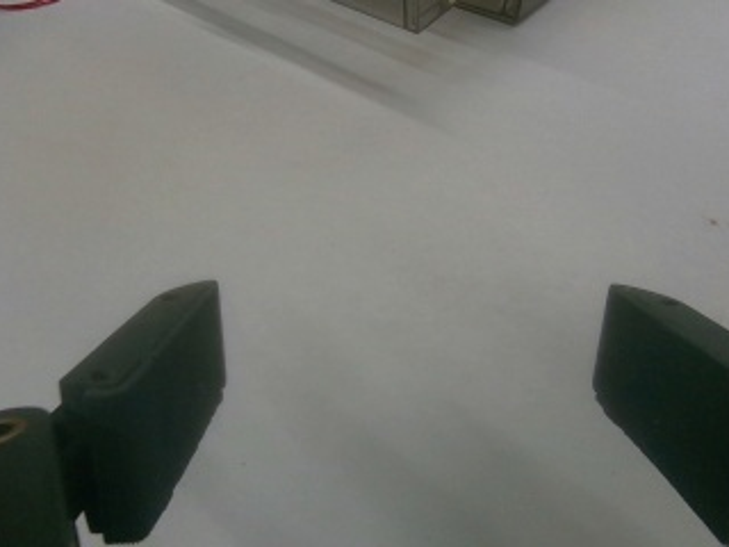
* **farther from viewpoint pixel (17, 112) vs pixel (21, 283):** pixel (17, 112)
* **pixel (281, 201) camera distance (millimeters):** 196
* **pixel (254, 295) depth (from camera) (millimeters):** 170
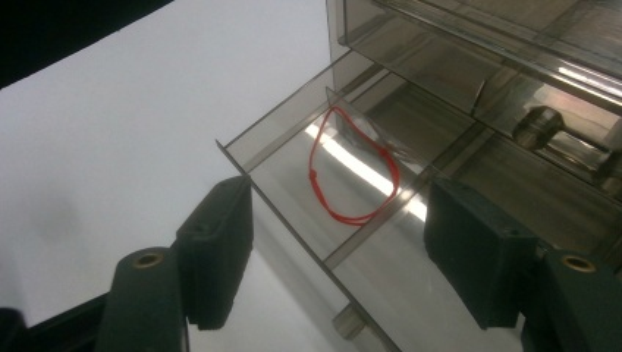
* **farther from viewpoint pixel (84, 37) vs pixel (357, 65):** pixel (84, 37)
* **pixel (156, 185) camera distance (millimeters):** 224
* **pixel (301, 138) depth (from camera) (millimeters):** 231
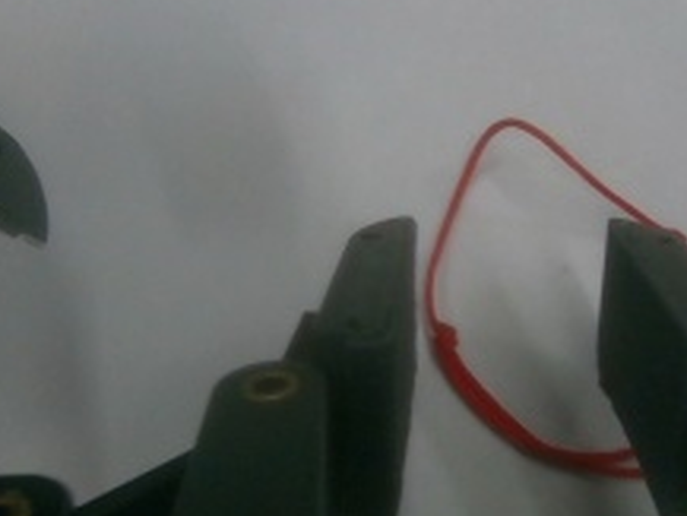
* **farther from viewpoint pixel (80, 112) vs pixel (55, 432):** pixel (80, 112)
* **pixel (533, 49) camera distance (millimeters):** 142
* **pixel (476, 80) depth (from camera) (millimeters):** 141
